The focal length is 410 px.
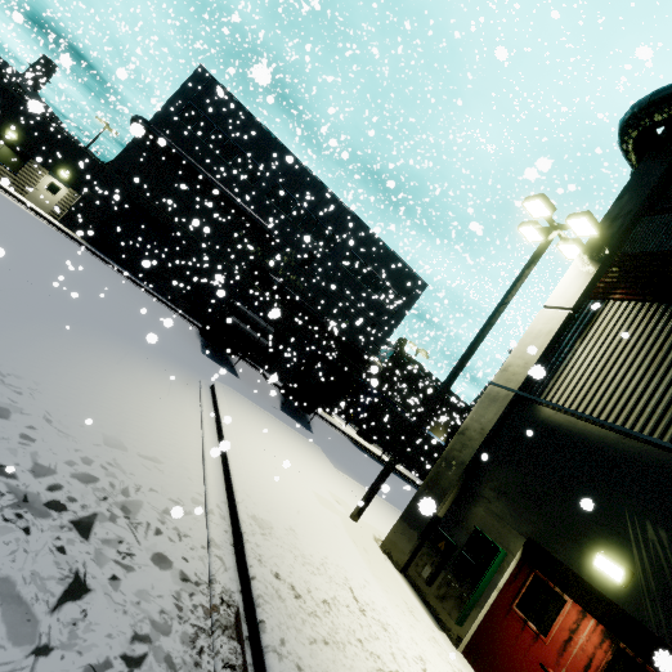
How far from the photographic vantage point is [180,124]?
98.2ft

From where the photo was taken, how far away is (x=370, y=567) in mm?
8298

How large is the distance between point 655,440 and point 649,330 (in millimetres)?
2681

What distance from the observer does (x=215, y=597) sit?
4.65 m

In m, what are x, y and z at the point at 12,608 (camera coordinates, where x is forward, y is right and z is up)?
(3.15, -2.36, -1.99)

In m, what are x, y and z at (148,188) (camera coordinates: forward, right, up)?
(29.84, -13.37, 10.60)

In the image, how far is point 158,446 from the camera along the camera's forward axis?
7.47m

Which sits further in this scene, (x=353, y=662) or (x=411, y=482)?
(x=411, y=482)

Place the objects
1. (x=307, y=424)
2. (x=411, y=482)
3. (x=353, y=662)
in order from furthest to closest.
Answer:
(x=411, y=482) → (x=307, y=424) → (x=353, y=662)

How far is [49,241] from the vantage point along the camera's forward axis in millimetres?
20234

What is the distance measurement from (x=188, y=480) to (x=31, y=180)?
2991 centimetres

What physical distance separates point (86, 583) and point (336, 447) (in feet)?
65.5

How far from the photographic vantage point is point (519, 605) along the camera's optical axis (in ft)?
23.5

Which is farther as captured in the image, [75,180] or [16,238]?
[75,180]

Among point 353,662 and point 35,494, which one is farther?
point 353,662

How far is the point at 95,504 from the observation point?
4.87 meters

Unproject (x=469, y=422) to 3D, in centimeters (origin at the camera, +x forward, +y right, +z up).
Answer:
(1027, 336, -217)

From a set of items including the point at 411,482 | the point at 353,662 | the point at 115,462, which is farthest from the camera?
the point at 411,482

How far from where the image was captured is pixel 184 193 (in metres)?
30.6

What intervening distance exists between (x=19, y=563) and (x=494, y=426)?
8770mm

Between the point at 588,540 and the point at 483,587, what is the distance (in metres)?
2.12

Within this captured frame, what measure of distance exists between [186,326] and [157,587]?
23.9 metres

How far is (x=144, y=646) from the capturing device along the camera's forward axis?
3593 mm
